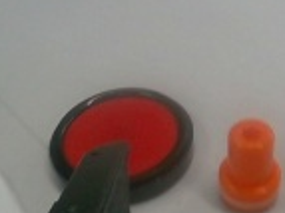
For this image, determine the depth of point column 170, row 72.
0.261 m
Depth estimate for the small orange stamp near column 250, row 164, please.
0.170 m
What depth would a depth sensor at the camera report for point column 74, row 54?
0.290 m
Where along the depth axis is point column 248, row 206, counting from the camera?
0.175 m
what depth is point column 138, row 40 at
0.292 m
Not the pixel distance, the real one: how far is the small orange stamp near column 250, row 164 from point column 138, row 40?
0.145 m
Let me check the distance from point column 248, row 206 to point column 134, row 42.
0.150 m
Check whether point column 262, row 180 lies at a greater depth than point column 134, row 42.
Nope
